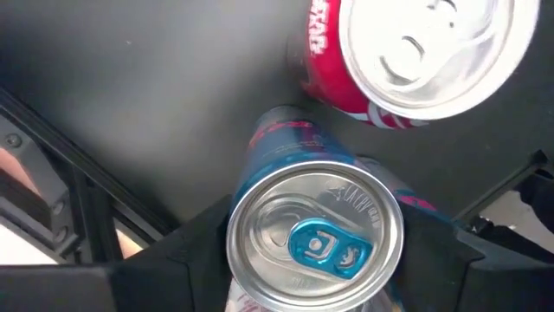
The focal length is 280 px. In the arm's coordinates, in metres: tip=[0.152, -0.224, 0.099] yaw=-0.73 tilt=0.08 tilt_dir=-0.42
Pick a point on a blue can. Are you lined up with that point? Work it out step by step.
Blue can: pixel (316, 243)
Where the gripper would land: (305, 208)
Gap right in the image ≈ -0.002 m
Gap up in the image ≈ 0.005 m (as if seen from straight overhead; perspective puts the point's pixel below the landing spot)
Image right, in the arm's axes = (cos(yaw), sin(yaw)) = (cos(-0.73), sin(-0.73)) = (0.745, -0.667)
Image up, in the arm's axes = (-sin(yaw), cos(yaw)) = (0.667, 0.745)
Move = gap right × image right + gap up × image up = -0.002 × (0.745, -0.667) + 0.005 × (0.667, 0.745) = (0.002, 0.005) m
Goal = tip + move = (0.152, -0.224) + (0.002, 0.005) = (0.154, -0.219) m
Length of the move = √(0.002² + 0.005²) = 0.005 m
Lined up (within 0.02 m)? 0.005 < 0.02, so yes
